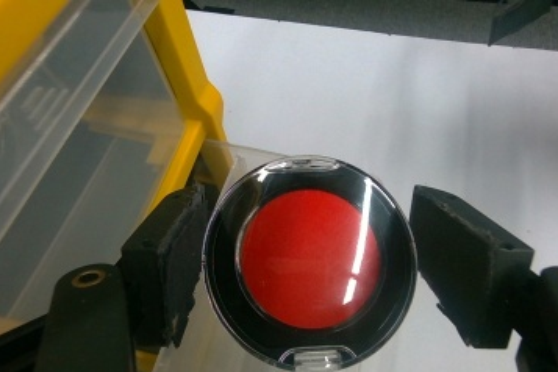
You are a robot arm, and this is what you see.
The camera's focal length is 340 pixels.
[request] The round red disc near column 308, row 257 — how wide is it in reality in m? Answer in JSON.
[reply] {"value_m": 0.033}
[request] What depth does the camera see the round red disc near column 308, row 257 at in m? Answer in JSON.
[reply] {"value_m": 0.081}
